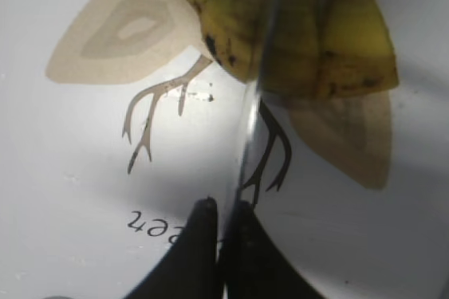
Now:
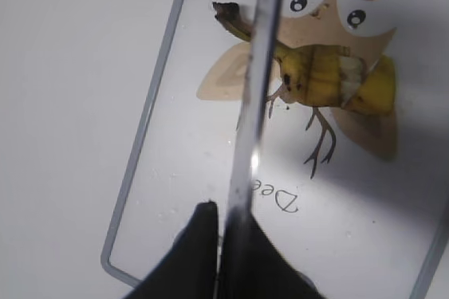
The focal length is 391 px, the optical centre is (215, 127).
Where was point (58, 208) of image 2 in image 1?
out of view
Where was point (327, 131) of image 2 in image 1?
[277, 138]
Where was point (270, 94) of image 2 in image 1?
[181, 74]
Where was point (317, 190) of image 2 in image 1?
hidden
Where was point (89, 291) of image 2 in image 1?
out of view
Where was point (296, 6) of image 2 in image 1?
out of view
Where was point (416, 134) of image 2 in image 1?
[420, 142]
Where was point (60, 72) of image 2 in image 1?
out of view
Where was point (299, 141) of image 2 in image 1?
[231, 155]
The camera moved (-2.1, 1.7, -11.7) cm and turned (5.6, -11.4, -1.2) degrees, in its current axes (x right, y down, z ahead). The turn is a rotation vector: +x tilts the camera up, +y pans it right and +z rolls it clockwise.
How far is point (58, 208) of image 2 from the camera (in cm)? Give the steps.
Same point in image 1: out of view, so can't triangulate
Depth ≈ 33.4 cm
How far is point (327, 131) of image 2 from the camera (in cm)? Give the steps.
Same point in image 1: (277, 138)
Lens distortion: small
Corrected for the turn = (277, 138) rotated by (-5.6, 11.4, 1.2) degrees = (361, 180)
Shift in y = 180 - 131 = 49 px
Pixels from centre = 180 - 127 = 53 px
Depth = (focal length · move down - pixels from centre · move ahead) / shift = (391 · 1.7 - 53 · (-11.7)) / 49 = (664.7 - (-620.1)) / 49 = 1284.8 / 49 = 26.2 cm
